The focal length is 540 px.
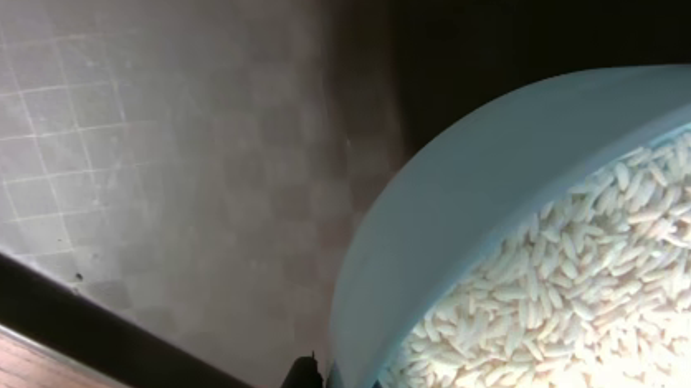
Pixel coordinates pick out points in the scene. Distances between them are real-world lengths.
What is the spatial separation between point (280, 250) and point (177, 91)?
0.059 metres

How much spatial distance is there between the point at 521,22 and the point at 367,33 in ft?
0.147

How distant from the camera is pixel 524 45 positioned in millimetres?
160

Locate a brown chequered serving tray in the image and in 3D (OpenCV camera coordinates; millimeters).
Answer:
(40,106), at (-84, -24, 143)

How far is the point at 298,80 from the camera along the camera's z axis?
15.2cm

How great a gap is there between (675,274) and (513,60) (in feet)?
0.241

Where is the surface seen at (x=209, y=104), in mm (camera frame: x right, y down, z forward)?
(-39, -25, 151)

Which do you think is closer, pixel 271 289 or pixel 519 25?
pixel 519 25

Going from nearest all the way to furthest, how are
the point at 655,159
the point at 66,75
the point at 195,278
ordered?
the point at 655,159 → the point at 66,75 → the point at 195,278

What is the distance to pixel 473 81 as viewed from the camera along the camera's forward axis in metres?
0.162

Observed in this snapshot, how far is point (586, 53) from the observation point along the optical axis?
0.539ft

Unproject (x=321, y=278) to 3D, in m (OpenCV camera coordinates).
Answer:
(-0.008, 0.028, 0.180)

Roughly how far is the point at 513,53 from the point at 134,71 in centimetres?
10.8

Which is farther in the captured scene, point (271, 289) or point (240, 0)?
point (271, 289)

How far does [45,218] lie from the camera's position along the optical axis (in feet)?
0.511

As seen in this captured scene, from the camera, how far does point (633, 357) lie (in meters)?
0.126

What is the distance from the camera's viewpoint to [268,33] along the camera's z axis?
0.146m

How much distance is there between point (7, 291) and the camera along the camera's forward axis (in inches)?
6.20
